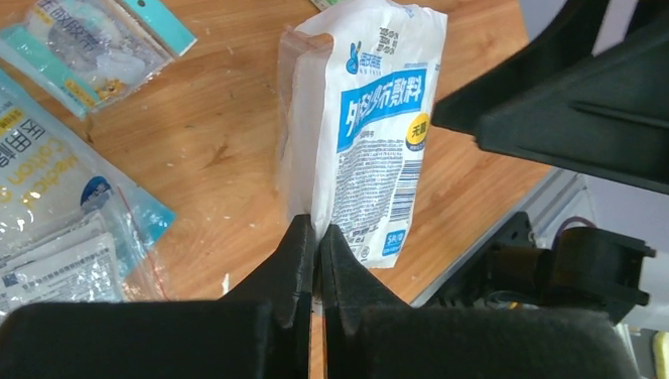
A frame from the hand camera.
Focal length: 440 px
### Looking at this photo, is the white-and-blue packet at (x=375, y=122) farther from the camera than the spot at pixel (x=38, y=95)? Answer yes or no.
No.

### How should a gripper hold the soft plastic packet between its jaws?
It should squeeze gently but firmly, so the packet doesn't slip or tear.

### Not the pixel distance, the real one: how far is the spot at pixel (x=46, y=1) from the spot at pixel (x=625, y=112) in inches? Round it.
The distance is about 11 inches.

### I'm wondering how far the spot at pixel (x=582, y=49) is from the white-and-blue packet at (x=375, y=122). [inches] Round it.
approx 6 inches

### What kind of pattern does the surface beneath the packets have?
It has a brown wood-grain pattern.

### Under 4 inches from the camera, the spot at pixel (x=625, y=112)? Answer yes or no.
No.

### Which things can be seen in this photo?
Several plastic packets, a wooden surface, black gripper jaws and some black equipment

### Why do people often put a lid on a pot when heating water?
The lid keeps heat in, so the water boils sooner.

